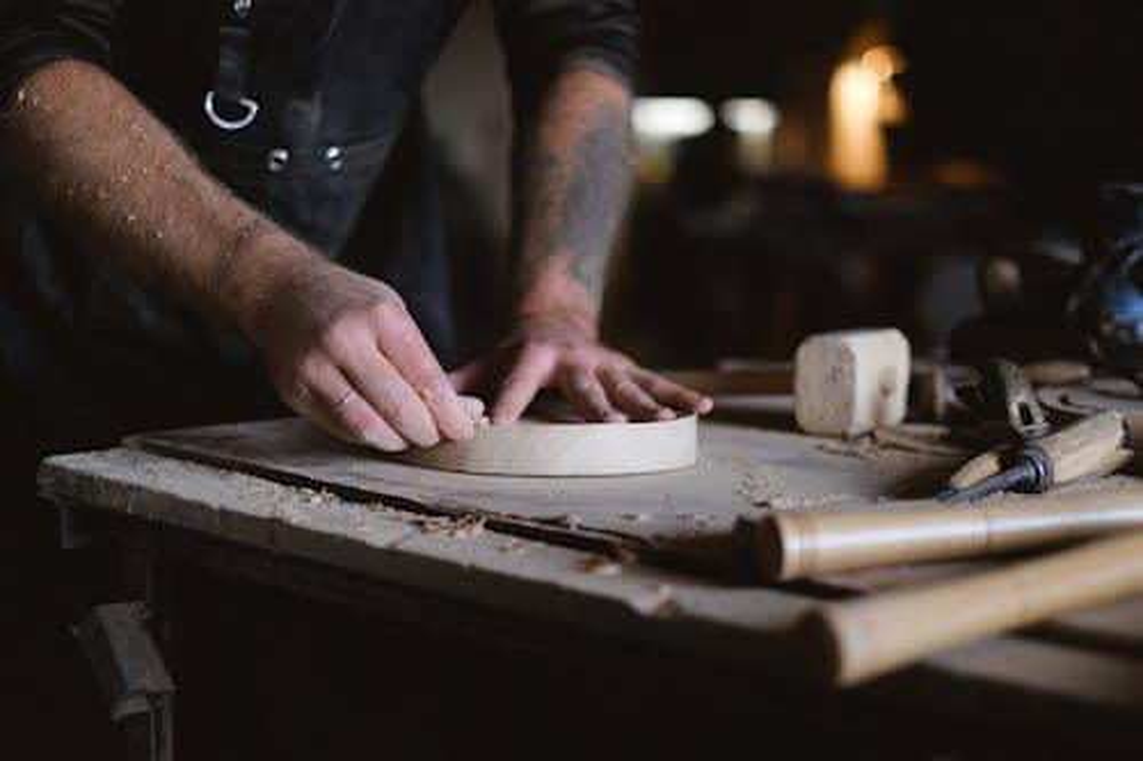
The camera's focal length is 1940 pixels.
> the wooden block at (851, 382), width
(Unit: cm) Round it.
about 8 centimetres
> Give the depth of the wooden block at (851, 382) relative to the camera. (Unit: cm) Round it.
about 141 centimetres
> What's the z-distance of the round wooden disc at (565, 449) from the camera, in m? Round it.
about 1.26 metres
